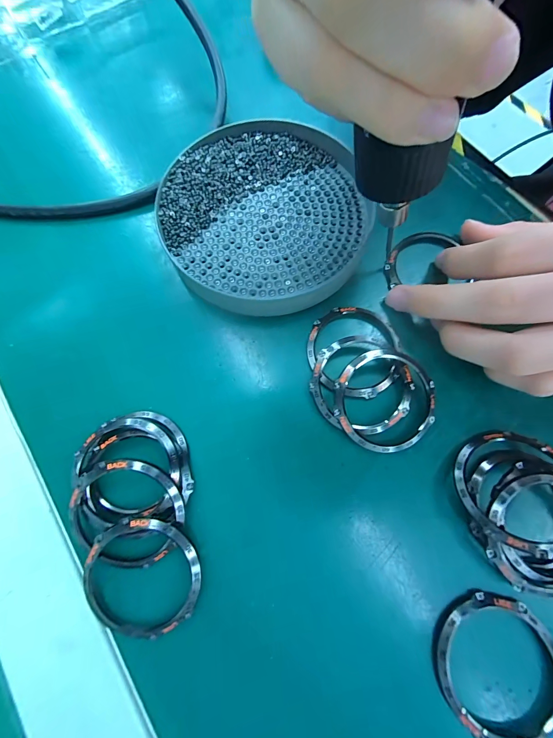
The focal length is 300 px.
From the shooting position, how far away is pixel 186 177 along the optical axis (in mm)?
165

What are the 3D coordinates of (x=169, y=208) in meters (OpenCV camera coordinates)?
(-0.058, -0.087, 0.162)

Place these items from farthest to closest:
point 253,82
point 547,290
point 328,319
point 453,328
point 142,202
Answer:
point 253,82 > point 142,202 > point 328,319 > point 453,328 > point 547,290

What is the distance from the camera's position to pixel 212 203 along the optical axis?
168 mm

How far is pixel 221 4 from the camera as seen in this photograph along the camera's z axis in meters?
0.275

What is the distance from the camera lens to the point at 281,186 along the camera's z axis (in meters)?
0.174

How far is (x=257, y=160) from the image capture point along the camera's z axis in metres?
0.174

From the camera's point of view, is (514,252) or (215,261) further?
(215,261)

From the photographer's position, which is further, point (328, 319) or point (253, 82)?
point (253, 82)

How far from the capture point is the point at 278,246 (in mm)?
163

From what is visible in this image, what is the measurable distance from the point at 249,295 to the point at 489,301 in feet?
0.350

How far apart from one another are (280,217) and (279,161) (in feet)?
0.122

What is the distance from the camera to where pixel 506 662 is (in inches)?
5.04

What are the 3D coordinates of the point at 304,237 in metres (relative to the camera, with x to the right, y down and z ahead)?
(0.016, -0.072, 0.165)

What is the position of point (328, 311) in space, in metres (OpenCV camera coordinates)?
(0.027, -0.030, 0.159)

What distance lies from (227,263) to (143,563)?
147mm

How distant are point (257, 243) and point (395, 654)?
0.344 meters

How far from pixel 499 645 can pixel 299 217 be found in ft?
0.752

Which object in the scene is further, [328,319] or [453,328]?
[328,319]

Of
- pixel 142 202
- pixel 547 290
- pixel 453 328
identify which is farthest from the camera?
pixel 142 202

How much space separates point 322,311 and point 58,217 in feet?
0.542

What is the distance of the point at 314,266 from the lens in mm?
160

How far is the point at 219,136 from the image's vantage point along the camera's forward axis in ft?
0.571
